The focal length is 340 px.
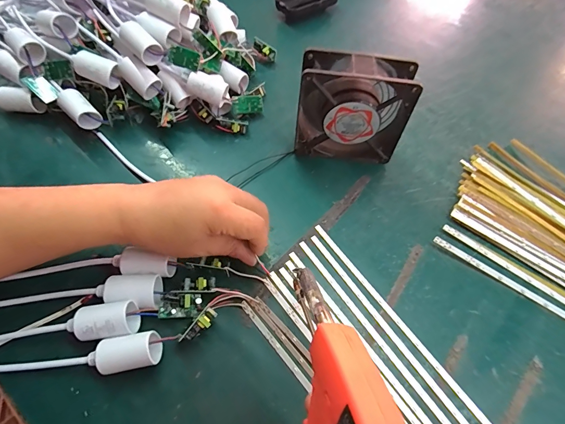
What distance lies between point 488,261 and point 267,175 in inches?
10.33

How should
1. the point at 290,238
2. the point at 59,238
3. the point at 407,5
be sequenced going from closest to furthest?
1. the point at 59,238
2. the point at 290,238
3. the point at 407,5

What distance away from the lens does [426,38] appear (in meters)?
0.577

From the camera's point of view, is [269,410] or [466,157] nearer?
[269,410]

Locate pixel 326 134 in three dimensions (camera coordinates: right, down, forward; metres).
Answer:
(0.051, -0.089, 0.392)

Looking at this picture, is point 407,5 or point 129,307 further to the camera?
point 407,5

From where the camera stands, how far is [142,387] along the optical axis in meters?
0.286

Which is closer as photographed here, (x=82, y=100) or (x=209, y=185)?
(x=209, y=185)

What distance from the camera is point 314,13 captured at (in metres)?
0.599

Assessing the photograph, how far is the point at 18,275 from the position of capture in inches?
12.62

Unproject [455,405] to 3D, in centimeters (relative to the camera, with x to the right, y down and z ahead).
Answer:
(15.0, 16.7, 28.3)

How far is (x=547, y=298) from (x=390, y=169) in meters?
0.216

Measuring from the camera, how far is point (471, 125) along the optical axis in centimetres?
47.0

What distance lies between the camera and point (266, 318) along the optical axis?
31.4cm

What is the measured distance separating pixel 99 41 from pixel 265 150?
9.36 inches

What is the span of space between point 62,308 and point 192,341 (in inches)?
4.73

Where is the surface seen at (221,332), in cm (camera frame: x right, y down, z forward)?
(-5.5, 10.9, 30.9)

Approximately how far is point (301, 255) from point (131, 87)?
28.6cm

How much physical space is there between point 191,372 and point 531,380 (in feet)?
1.004

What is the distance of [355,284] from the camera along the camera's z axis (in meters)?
0.339

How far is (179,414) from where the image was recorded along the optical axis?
27.6cm

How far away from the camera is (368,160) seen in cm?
42.3

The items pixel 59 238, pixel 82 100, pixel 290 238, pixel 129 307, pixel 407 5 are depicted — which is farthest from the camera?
pixel 407 5
